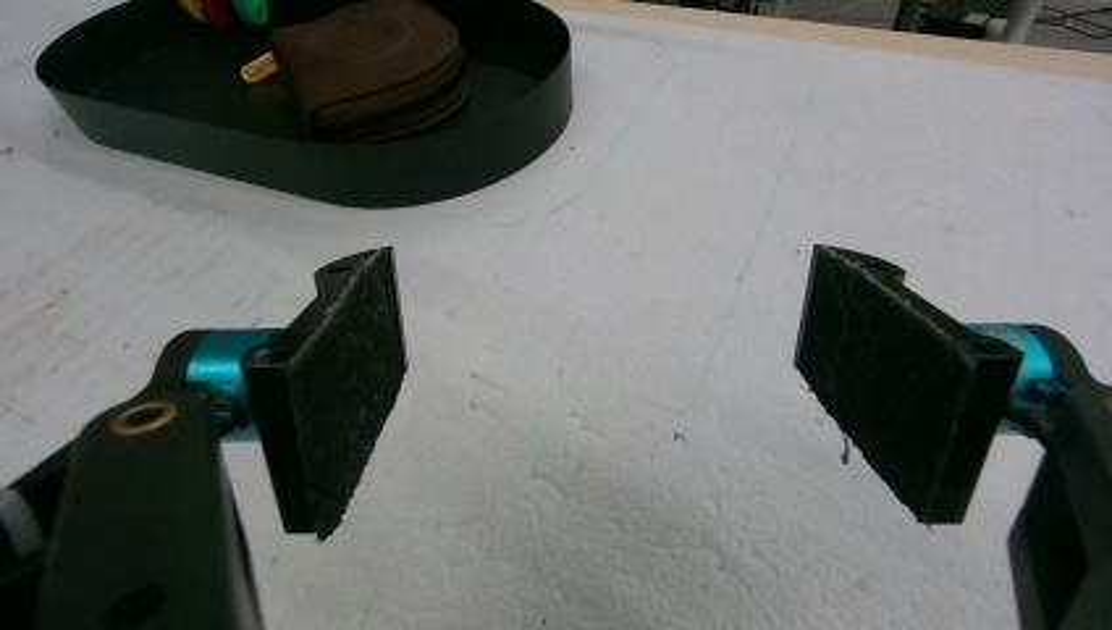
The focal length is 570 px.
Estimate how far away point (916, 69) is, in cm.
28.1
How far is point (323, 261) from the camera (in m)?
0.22
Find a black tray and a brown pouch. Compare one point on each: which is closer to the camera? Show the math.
Black tray: at (140, 69), depth ≈ 34.8 cm
Brown pouch: at (373, 59), depth ≈ 26.4 cm
Compare the depths: 26.4 < 34.8
Answer: brown pouch
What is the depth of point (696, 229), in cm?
21.3
